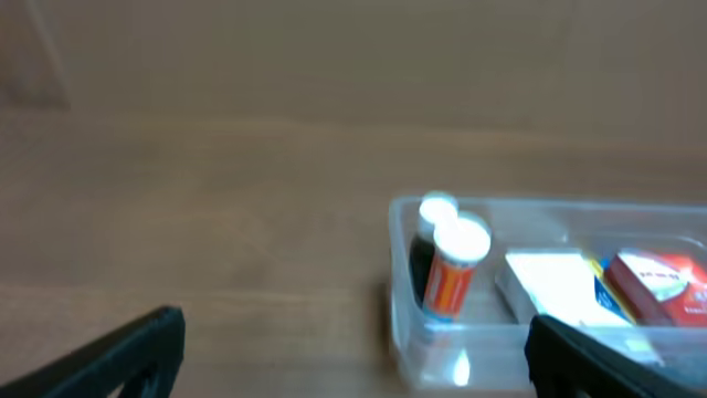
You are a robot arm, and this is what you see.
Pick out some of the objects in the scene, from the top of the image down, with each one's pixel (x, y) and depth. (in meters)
- dark bottle with white cap: [436, 207], 0.274 m
- orange bottle with white cap: [461, 244], 0.211 m
- white box: [559, 283], 0.316 m
- red box: [661, 290], 0.286 m
- clear plastic bin: [484, 349], 0.237 m

